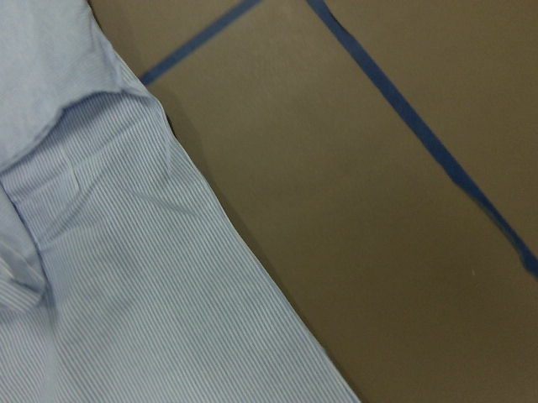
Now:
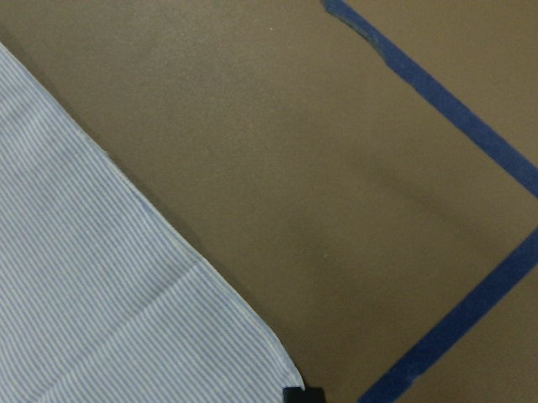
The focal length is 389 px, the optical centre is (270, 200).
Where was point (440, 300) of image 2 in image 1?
out of view
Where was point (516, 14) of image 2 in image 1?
out of view
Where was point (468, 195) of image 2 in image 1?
out of view
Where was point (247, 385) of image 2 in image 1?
out of view
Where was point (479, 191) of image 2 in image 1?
out of view
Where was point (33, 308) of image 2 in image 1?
out of view
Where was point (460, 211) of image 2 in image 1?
out of view
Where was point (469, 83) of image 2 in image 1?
out of view
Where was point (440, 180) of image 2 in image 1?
out of view
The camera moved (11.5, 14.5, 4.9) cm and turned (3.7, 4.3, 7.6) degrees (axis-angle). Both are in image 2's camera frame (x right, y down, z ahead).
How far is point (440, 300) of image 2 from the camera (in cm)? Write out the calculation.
Same point in image 1: out of view, so can't triangulate
Estimated depth ~ 16.2 cm
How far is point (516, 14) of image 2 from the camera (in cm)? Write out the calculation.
Same point in image 1: out of view, so can't triangulate
Estimated depth ~ 18.0 cm
